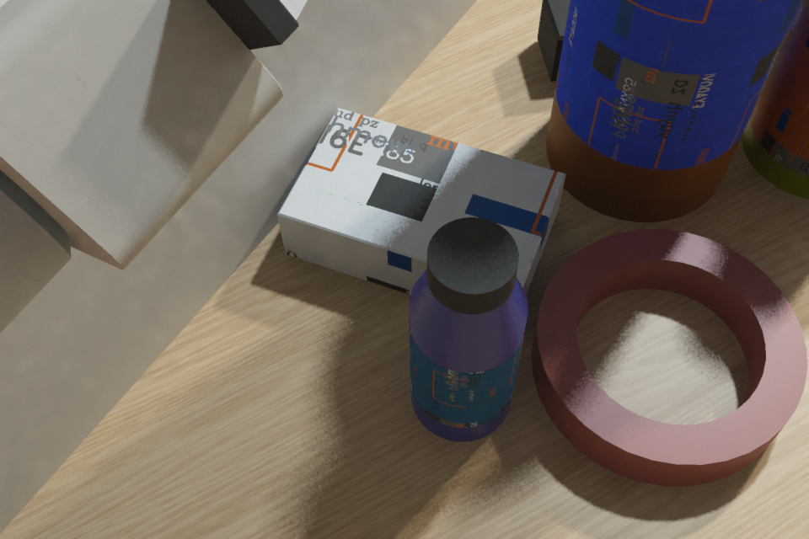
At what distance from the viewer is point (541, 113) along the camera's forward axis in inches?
19.05

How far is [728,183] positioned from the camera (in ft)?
1.504

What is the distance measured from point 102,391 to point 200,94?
0.789 feet

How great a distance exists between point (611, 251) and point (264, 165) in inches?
6.09

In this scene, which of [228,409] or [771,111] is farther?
[771,111]

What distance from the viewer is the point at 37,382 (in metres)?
0.345

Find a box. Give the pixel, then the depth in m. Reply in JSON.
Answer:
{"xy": [404, 196], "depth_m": 0.416}

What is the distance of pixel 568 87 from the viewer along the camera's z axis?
16.30 inches

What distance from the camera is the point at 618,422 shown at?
1.206 ft

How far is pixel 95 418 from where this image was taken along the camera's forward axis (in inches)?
15.43

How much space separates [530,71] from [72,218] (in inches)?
14.47

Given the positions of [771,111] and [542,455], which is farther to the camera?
[771,111]

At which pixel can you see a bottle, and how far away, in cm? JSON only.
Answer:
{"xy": [466, 330], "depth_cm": 31.9}

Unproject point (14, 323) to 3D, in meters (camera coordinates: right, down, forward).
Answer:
(-0.131, 0.018, 0.318)

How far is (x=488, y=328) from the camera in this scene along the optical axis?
31.9 centimetres

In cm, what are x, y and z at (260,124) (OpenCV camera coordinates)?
(-5.9, -6.0, 39.3)

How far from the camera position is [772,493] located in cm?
37.6

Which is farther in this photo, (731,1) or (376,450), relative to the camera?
(376,450)

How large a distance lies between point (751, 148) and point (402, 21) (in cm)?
18.0
